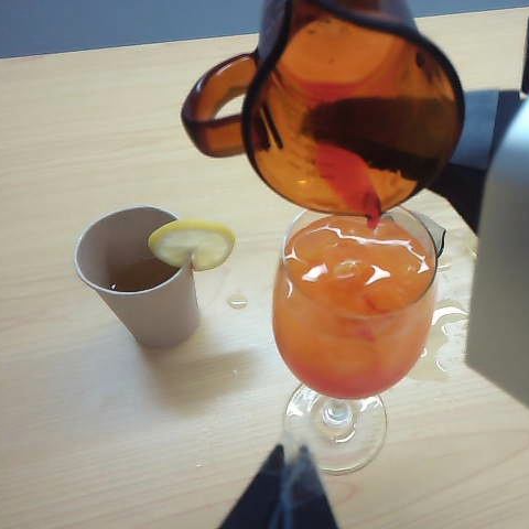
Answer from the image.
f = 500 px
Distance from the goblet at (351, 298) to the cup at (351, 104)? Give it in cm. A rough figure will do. Approximately 8cm.
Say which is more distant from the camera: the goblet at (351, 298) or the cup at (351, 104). The goblet.
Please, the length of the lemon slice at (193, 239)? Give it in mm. Approximately 54mm.
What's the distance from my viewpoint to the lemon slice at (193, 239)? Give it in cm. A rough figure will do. Approximately 32cm.
